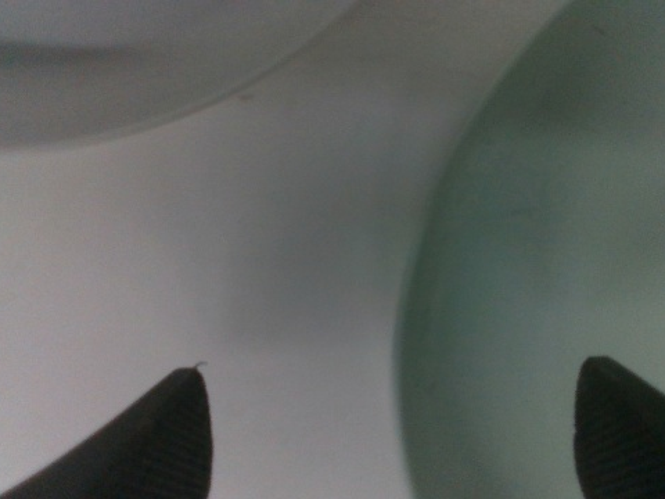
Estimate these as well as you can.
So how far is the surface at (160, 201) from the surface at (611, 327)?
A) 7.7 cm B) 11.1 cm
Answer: B
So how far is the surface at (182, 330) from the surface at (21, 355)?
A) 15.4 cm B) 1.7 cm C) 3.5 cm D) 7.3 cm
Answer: C
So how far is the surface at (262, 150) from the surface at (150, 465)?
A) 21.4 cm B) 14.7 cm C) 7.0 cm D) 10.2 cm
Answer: C
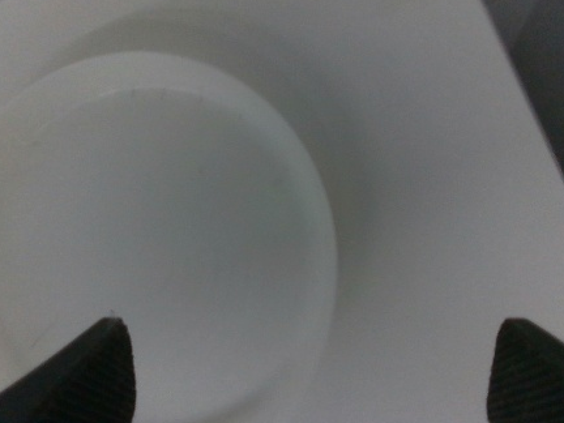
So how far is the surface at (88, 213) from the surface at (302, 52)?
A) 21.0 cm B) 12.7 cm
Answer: B
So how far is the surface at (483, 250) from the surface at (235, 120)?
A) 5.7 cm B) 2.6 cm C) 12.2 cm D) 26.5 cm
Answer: C
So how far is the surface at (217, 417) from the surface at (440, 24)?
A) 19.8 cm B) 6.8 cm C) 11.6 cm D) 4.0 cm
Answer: A
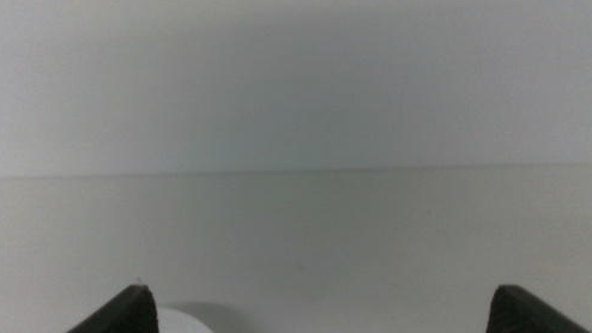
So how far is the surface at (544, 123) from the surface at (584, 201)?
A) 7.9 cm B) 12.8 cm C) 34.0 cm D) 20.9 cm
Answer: A
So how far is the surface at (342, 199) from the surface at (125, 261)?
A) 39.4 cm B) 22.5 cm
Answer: B
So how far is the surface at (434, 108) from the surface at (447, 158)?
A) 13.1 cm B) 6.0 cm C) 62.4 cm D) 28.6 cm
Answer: B
